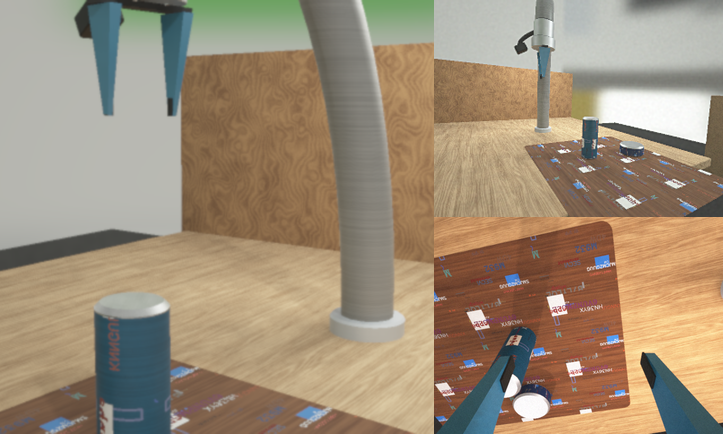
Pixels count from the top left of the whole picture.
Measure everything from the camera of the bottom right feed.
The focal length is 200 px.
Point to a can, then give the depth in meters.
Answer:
[521, 354], 0.319 meters

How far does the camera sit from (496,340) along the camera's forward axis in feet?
1.327

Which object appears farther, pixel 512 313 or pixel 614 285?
pixel 512 313

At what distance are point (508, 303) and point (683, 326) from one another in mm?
341

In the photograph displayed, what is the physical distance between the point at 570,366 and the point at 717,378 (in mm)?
342

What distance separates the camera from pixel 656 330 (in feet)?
1.300

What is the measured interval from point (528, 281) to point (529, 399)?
10.15 inches

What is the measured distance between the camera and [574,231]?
309mm

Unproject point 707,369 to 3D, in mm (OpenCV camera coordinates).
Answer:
(292, 100, 447)

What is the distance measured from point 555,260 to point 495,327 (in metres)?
0.178

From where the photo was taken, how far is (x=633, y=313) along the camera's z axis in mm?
378

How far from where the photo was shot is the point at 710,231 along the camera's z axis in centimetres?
31.1

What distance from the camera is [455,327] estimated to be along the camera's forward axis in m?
0.390

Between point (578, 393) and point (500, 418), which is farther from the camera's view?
point (500, 418)

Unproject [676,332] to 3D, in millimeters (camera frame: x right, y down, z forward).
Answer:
(197, 14, 399)

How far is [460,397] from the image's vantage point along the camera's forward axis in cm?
48.4

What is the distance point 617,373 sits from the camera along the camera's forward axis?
449 mm

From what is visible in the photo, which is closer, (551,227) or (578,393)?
(551,227)
